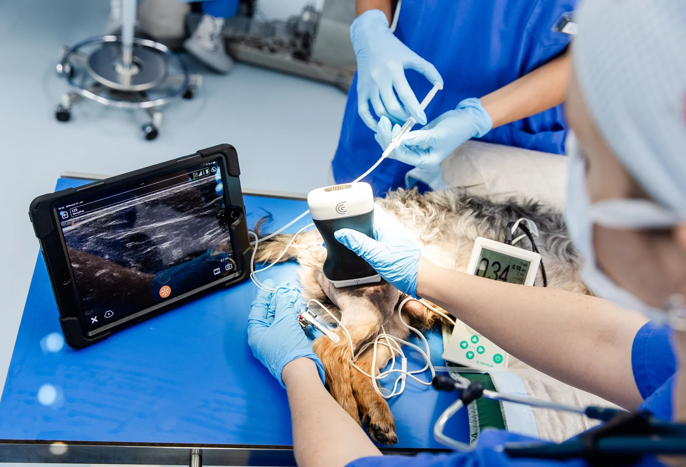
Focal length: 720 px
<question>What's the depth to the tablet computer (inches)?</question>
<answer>32.2 in</answer>
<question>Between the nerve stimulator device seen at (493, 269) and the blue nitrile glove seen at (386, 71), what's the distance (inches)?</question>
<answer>11.9 in</answer>
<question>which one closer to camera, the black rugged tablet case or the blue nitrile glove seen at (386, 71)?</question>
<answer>the black rugged tablet case</answer>
